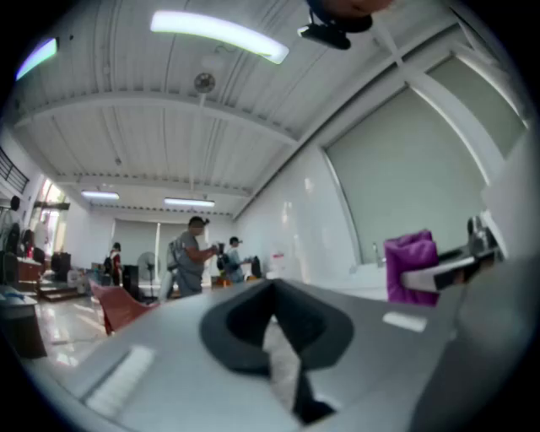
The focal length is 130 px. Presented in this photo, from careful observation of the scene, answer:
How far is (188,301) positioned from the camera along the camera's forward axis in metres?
0.060

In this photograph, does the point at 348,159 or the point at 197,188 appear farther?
the point at 197,188

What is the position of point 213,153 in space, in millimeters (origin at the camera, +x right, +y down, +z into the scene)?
(-1039, -1126, 2026)

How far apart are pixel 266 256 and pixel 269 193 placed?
143.8 centimetres

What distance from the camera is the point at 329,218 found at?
153.3 centimetres

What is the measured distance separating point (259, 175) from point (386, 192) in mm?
2460

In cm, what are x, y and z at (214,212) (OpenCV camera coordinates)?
(-206.2, -16.1, 442.1)

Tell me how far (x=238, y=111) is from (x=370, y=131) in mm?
1719

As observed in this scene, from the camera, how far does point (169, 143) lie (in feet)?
5.157

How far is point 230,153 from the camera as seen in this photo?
2.118 metres

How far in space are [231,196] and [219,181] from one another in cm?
48.0

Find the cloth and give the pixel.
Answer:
(411, 266)

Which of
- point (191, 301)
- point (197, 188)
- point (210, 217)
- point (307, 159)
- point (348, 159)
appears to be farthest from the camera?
point (210, 217)

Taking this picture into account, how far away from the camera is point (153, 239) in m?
3.287

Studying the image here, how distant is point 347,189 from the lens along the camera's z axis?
150.6cm

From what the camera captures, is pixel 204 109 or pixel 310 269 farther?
pixel 310 269

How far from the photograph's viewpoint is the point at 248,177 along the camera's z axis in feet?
9.464

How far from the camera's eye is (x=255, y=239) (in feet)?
10.807
